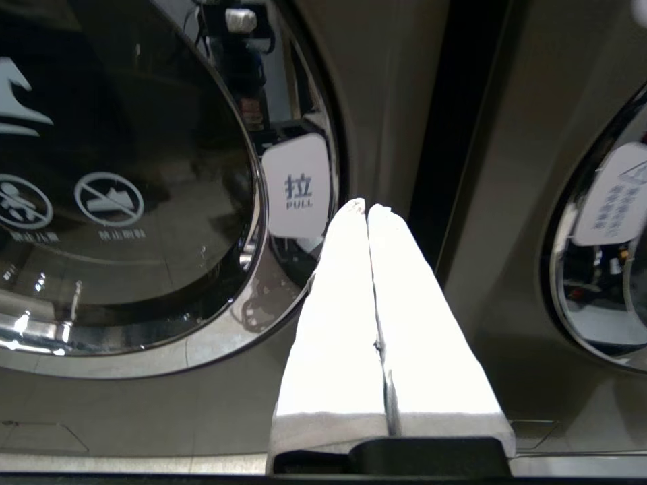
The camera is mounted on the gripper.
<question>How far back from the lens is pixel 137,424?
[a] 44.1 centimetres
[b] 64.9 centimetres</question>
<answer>[b]</answer>
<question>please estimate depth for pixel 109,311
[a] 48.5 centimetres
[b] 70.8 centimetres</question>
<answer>[a]</answer>
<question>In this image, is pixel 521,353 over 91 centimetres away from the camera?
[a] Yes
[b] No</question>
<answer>[b]</answer>
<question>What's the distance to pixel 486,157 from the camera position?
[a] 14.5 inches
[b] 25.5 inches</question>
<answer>[a]</answer>
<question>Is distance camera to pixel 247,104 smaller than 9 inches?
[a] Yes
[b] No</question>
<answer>[b]</answer>
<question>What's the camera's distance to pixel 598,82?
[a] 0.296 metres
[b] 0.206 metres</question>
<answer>[a]</answer>
